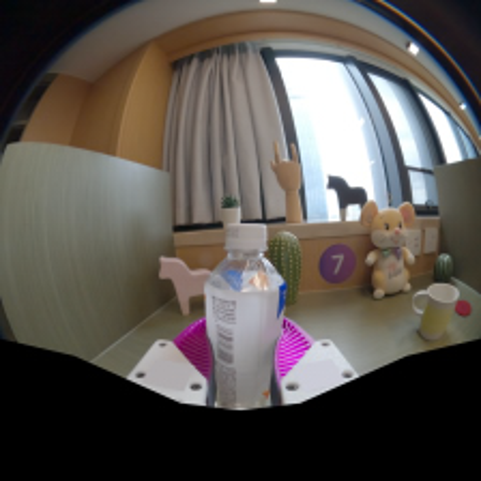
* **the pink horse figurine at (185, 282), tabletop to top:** 15 centimeters.
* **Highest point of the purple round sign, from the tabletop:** 12 centimeters.
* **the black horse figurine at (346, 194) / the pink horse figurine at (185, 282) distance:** 54 centimeters.
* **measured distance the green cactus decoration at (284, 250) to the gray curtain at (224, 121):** 72 centimeters.
